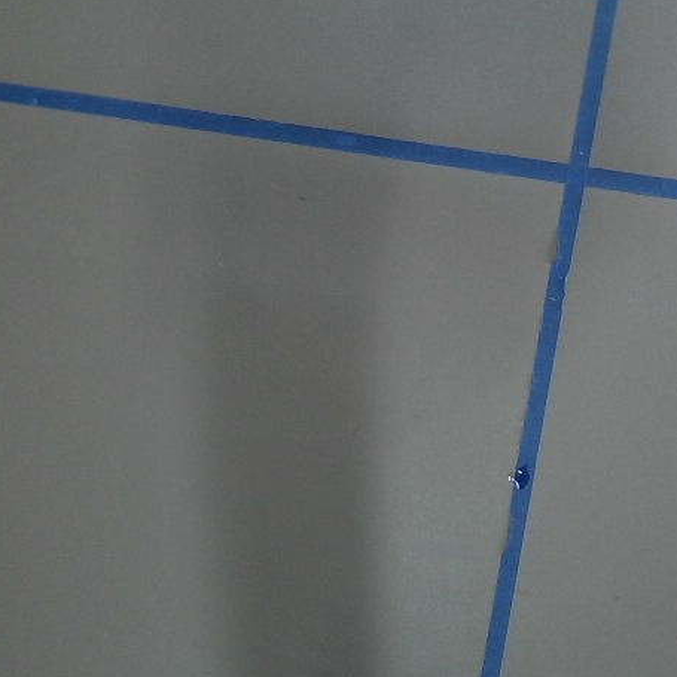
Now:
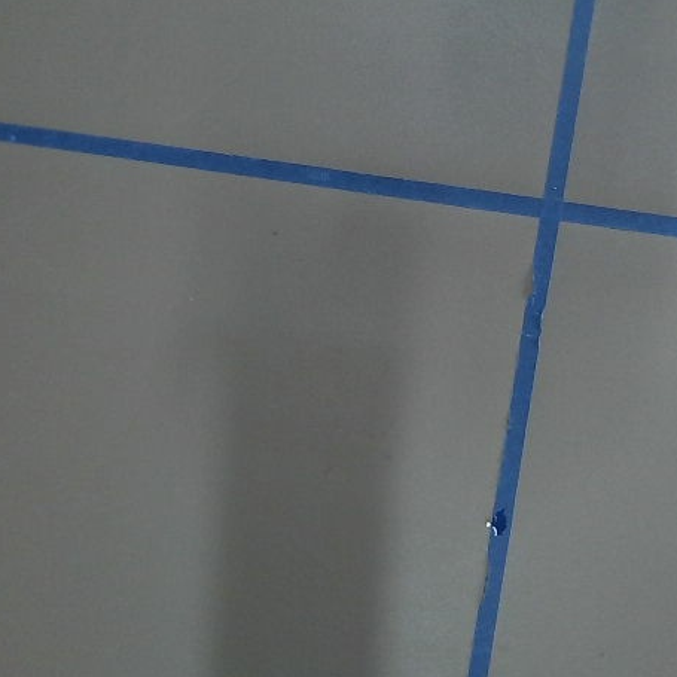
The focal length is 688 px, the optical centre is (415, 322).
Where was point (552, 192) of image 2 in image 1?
[578, 158]
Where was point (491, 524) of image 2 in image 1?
[513, 478]
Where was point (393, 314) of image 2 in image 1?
[420, 278]
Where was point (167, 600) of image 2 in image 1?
[204, 551]
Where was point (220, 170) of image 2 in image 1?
[247, 134]
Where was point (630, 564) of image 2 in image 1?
[645, 515]
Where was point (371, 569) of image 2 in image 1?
[399, 521]
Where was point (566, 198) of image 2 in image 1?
[591, 164]
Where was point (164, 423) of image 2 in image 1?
[197, 384]
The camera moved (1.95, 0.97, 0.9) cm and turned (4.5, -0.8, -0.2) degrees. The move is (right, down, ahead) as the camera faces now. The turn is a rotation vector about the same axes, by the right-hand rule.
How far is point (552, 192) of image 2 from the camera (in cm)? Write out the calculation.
Same point in image 1: (578, 158)
Lens distortion: small
With the camera's turn undone = (578, 158) rotated by (-4.5, 0.8, 0.2) degrees = (586, 214)
Disparity in x = 586 − 552 = 34 px
Pixels from centre = 586 − 415 = 171 px
Depth = (focal length × move right − pixels from centre × move ahead) / disparity = (688 × 1.95 − 171 × 0.9) / 34 = (1341.6 − 153.9) / 34 = 1187.7 / 34 = 34.9 cm
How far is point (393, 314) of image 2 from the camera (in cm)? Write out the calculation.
Same point in image 1: (420, 278)
Lens distortion: small
With the camera's turn undone = (420, 278) rotated by (-4.5, 0.8, 0.2) degrees = (430, 332)
Disparity in x = 430 − 393 = 37 px
Pixels from centre = 430 − 415 = 15 px
Depth = (focal length × move right − pixels from centre × move ahead) / disparity = (688 × 1.95 − 15 × 0.9) / 37 = (1341.6 − 13.5) / 37 = 1328.1 / 37 = 35.9 cm
